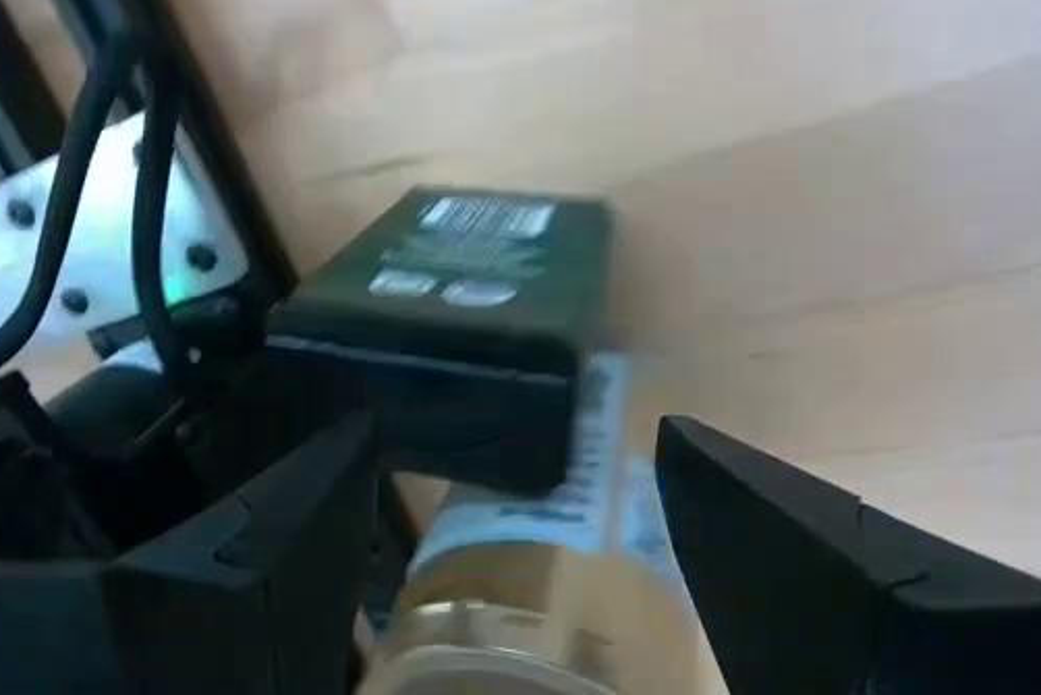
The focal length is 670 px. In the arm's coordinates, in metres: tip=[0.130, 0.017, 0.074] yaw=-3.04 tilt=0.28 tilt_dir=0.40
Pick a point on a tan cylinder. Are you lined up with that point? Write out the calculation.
Tan cylinder: at (494, 623)
Spot straight below the gripper: (507, 429)
Gap right in the picture: about 0.003 m
Gap up in the picture: about -0.019 m
Picture right, in the arm's axes = (cos(yaw), sin(yaw)) = (cos(-3.04), sin(-3.04)) = (-0.995, -0.101)
Picture up, in the arm's axes = (-sin(yaw), cos(yaw)) = (0.101, -0.995)
Move = gap right * picture right + gap up * picture up = 0.003 * (-0.995, -0.101) + (-0.019) * (0.101, -0.995) = (-0.005, 0.019) m
Goal = tip + move = (0.130, 0.017) + (-0.005, 0.019) = (0.125, 0.036) m
Distance to move = sqrt((-0.005)^2 + 0.019^2) = 0.01965 m
Lined up (within 0.02 m)? 0.01965 < 0.02, so yes
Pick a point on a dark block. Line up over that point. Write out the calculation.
Dark block: at (455, 322)
Spot straight below the gripper: (507, 429)
Gap right in the picture: about -0.010 m
Gap up in the picture: about 0.016 m
Picture right, in the arm's axes = (cos(yaw), sin(yaw)) = (cos(-3.04), sin(-3.04)) = (-0.995, -0.101)
Picture up, in the arm's axes = (-sin(yaw), cos(yaw)) = (0.101, -0.995)
Move = gap right * picture right + gap up * picture up = -0.010 * (-0.995, -0.101) + 0.016 * (0.101, -0.995) = (0.012, -0.015) m
Goal = tip + move = (0.130, 0.017) + (0.012, -0.015) = (0.142, 0.002) m
Distance to move = sqrt(0.012^2 + (-0.015)^2) = 0.019 m
Lined up before the move (within 0.02 m)? 0.019 < 0.02, so yes
